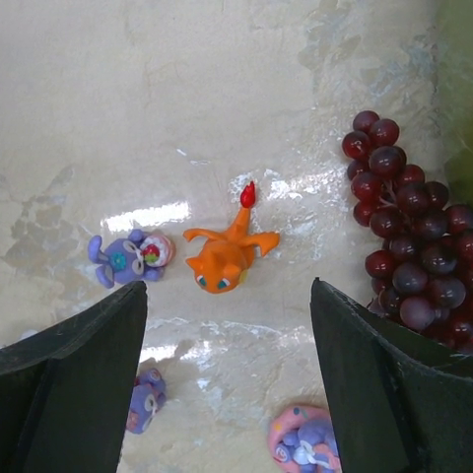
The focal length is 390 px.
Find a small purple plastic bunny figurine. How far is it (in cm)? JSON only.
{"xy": [147, 399], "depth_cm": 30.7}
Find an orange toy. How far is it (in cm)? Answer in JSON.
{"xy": [221, 265], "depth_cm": 26.8}
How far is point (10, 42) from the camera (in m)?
0.364
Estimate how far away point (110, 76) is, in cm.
34.4
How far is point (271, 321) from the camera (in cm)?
32.4
